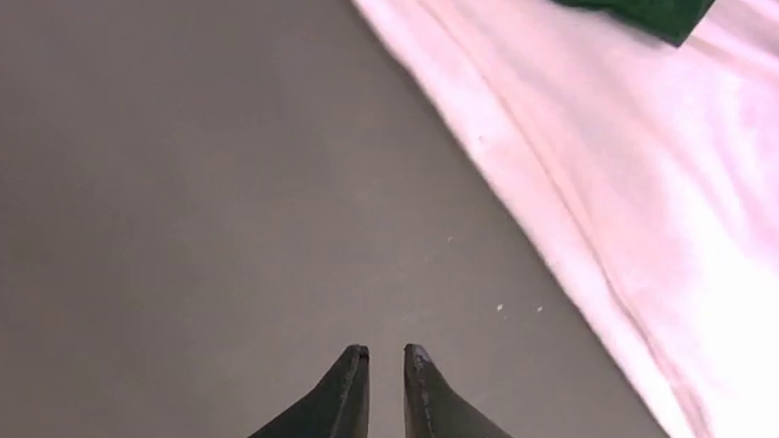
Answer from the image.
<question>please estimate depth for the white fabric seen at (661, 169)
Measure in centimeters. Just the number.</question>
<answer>24.0</answer>
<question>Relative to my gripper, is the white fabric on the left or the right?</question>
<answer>right</answer>
